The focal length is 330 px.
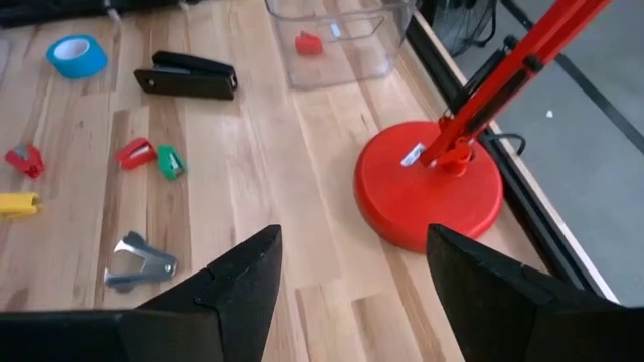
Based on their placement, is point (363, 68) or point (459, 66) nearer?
point (363, 68)

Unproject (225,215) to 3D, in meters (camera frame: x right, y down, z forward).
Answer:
(-0.104, 0.036, 0.332)

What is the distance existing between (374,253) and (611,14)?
262.4 cm

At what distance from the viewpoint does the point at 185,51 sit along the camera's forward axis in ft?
1.536

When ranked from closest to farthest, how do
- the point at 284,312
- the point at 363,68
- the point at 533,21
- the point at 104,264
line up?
the point at 284,312, the point at 104,264, the point at 363,68, the point at 533,21

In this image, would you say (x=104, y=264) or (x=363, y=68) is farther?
(x=363, y=68)

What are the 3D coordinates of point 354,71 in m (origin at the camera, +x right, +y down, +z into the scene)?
(0.035, -0.139, 0.415)

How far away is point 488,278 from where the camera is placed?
2.83 inches

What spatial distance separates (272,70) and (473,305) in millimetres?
423

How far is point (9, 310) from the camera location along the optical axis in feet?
0.936

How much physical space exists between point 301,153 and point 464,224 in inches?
7.33

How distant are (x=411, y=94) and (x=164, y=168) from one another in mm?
306

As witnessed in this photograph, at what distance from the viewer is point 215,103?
0.414 m

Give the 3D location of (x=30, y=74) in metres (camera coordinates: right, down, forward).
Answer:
(-0.410, -0.146, 0.444)

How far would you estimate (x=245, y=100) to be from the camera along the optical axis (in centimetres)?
41.6

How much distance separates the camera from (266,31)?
0.490m

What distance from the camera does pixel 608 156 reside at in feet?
4.649

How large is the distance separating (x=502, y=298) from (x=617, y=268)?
1505 mm

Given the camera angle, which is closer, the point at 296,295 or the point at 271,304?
the point at 271,304

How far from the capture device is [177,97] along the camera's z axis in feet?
1.378

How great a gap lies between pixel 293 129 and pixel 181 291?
1.106 feet

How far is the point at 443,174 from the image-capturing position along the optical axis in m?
0.322

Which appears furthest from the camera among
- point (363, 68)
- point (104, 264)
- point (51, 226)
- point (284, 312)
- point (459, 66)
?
point (459, 66)
